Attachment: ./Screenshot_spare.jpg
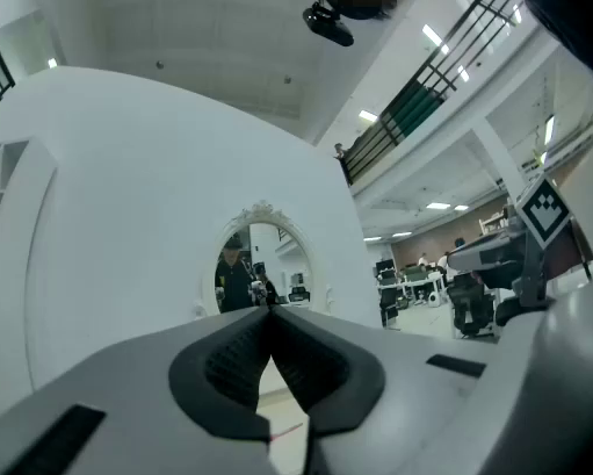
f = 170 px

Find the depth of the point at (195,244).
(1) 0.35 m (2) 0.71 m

(2) 0.71 m

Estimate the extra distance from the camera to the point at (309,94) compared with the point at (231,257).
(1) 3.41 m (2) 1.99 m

(1) 3.41 m

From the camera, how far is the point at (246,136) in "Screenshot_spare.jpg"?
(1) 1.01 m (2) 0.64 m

(1) 1.01 m

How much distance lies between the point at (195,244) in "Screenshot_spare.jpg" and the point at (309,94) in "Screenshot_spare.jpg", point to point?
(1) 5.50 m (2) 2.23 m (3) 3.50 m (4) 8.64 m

(1) 5.50 m

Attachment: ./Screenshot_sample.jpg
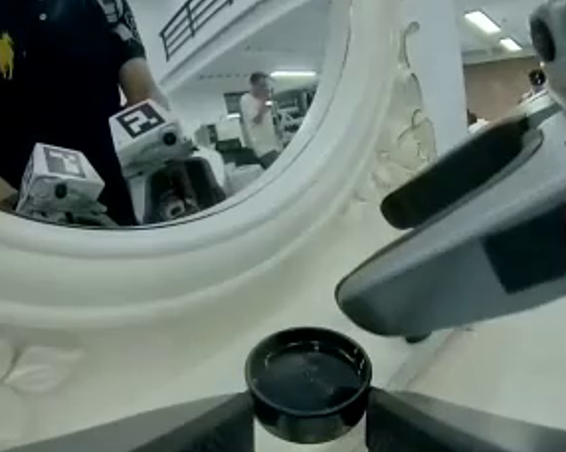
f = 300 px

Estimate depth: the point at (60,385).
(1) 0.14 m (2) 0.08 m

(1) 0.14 m

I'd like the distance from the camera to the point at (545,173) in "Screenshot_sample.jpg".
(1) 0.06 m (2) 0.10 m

(1) 0.06 m

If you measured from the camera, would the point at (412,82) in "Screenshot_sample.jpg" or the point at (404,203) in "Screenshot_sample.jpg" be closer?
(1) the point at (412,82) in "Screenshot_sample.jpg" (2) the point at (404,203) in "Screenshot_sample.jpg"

(2) the point at (404,203) in "Screenshot_sample.jpg"

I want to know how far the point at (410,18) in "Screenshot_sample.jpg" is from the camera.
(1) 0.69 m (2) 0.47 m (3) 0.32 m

(3) 0.32 m

